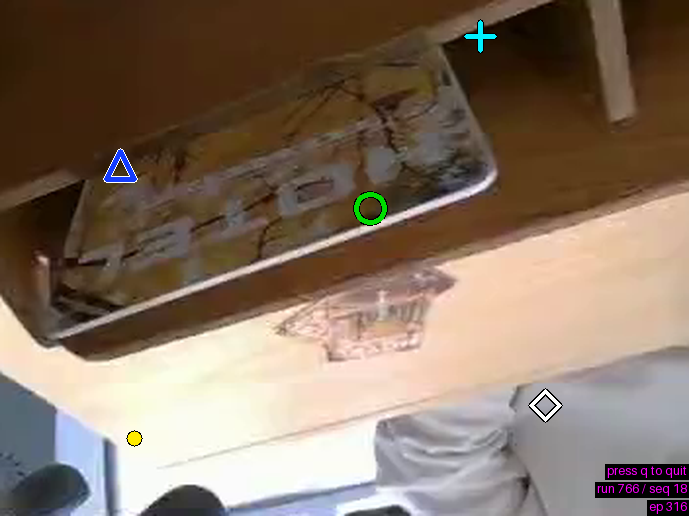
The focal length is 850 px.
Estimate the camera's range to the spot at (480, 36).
I'd estimate 0.153 m.
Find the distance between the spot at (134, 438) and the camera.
Close to 0.566 m.
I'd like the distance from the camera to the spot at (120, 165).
The depth is 0.126 m.
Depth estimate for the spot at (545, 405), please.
Approximately 0.868 m.
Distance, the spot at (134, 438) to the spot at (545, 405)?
Around 0.451 m, point to point.
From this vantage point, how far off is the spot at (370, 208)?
Maybe 0.094 m.
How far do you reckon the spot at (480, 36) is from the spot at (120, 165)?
I'd say 0.066 m.
